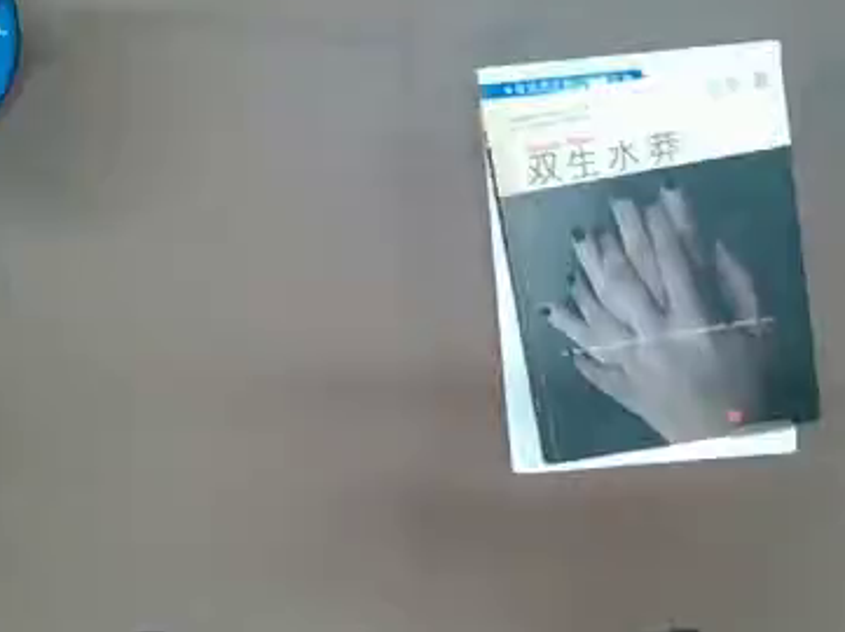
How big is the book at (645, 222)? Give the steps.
Real span ≈ 23.5 cm
Edges: (630, 54), (667, 459)
Span in the image = √((667 - 630)² + (459 - 54)²) = 407 px
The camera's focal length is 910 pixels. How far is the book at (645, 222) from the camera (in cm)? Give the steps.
Distance from the camera = focal length · real span / span in the image = 910 · 23.5 / 407 = 52.5 cm
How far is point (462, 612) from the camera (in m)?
0.62
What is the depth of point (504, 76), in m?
0.51
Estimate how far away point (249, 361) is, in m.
0.59
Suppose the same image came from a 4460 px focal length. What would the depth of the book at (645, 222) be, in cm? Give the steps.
Distance from the camera = focal length · real span / span in the image = 4460 · 23.5 / 407 = 257.5 cm
